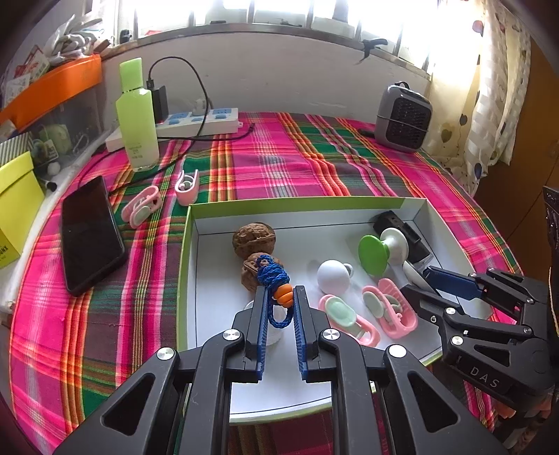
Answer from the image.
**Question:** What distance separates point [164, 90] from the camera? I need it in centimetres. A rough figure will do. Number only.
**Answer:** 27

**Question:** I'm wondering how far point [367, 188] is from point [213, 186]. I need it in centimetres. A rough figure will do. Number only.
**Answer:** 19

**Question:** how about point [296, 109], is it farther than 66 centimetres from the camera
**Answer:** No

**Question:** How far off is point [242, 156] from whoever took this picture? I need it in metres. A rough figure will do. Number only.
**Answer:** 0.26

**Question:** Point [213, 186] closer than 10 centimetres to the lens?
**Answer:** No

